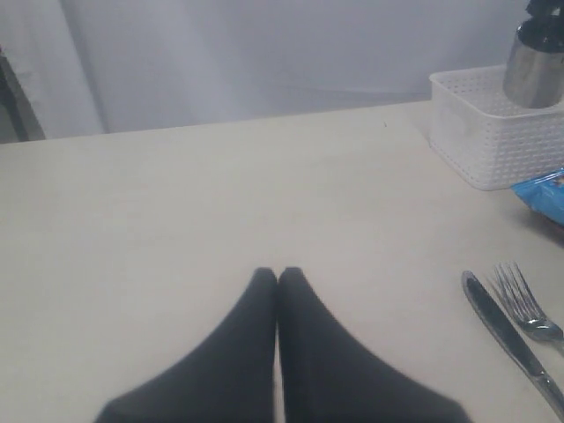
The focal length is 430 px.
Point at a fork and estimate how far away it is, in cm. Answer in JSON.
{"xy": [512, 290], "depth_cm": 35.1}
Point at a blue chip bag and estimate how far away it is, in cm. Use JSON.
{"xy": [541, 193], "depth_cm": 39.2}
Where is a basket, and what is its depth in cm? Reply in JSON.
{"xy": [500, 144], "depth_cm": 44.0}
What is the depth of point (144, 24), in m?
0.720
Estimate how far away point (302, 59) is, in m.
0.773
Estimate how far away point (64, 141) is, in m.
0.673
